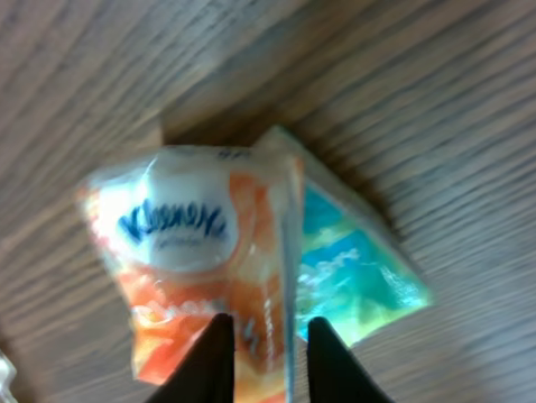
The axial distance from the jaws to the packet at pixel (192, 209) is 1.1 centimetres.
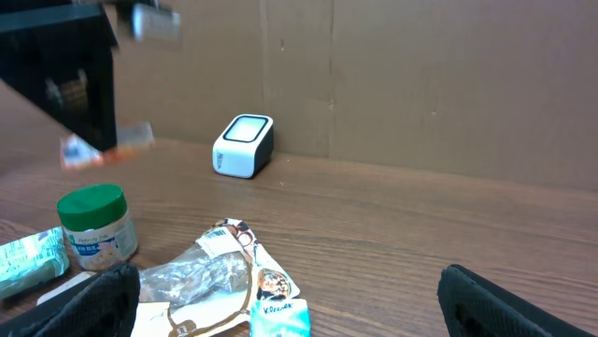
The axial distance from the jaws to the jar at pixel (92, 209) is 20.6 centimetres.
